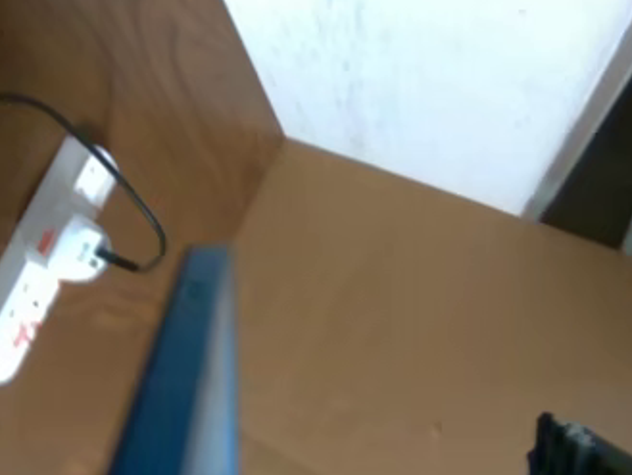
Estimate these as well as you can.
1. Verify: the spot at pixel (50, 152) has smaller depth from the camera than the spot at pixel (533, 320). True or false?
True.
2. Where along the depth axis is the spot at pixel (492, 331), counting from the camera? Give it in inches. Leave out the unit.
31.5
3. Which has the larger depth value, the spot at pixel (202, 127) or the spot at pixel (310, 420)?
spot at pixel (310, 420)
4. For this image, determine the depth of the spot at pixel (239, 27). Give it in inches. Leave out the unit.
26.6
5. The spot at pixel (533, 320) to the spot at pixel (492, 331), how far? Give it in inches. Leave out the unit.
2.0
